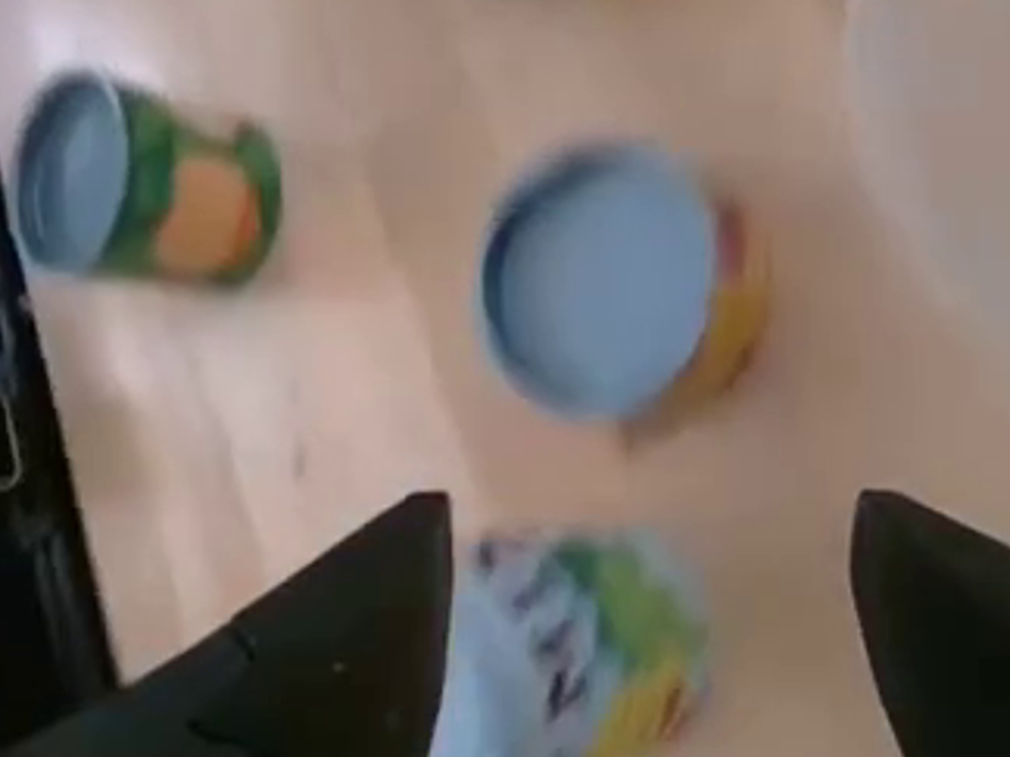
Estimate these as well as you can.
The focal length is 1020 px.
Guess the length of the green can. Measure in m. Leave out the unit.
0.083
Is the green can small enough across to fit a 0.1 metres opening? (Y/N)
Y
